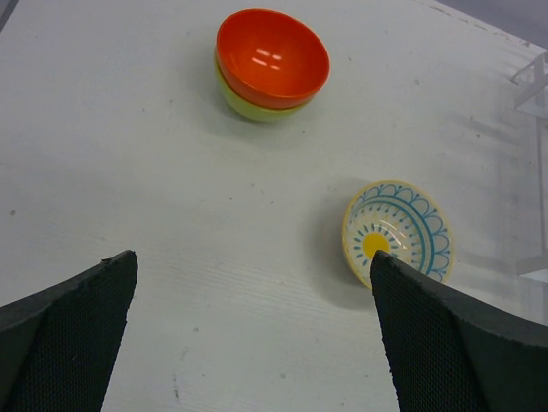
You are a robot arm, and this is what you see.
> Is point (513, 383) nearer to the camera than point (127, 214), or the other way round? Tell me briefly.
Of the two, point (127, 214) and point (513, 383), the one nearest the camera is point (513, 383).
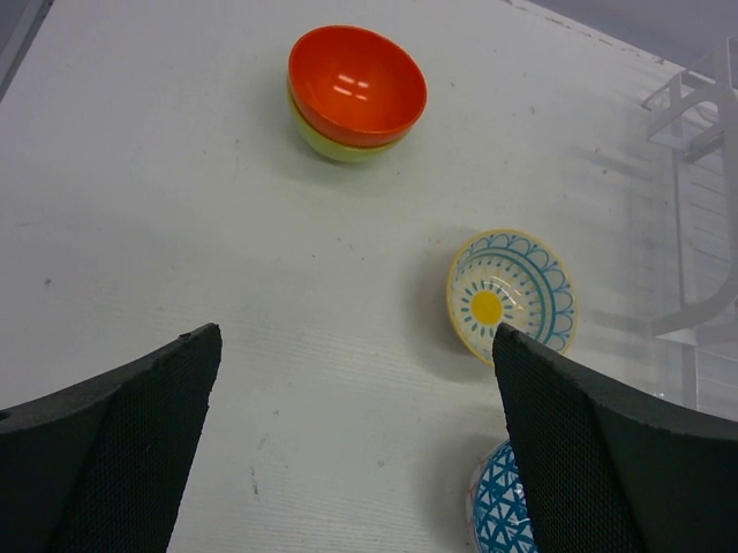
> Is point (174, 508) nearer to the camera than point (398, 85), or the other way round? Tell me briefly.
Of the two, point (398, 85) and point (174, 508), the one nearest the camera is point (174, 508).
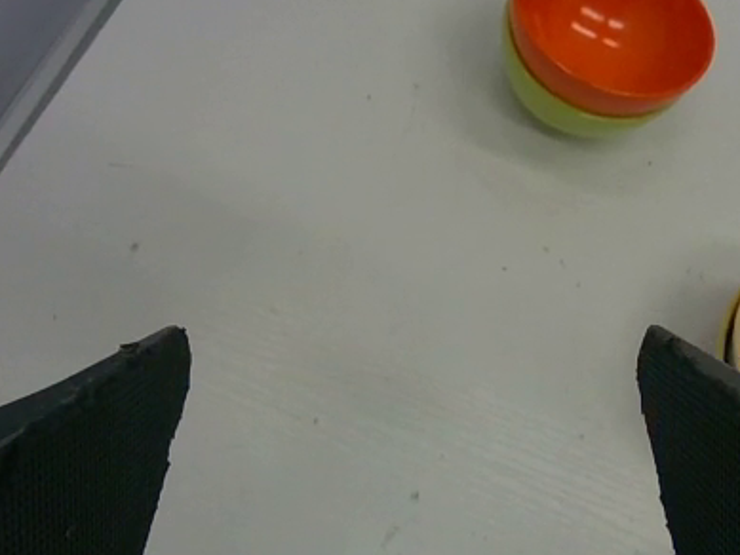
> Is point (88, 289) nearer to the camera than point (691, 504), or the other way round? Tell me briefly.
Of the two, point (691, 504) and point (88, 289), the one nearest the camera is point (691, 504).
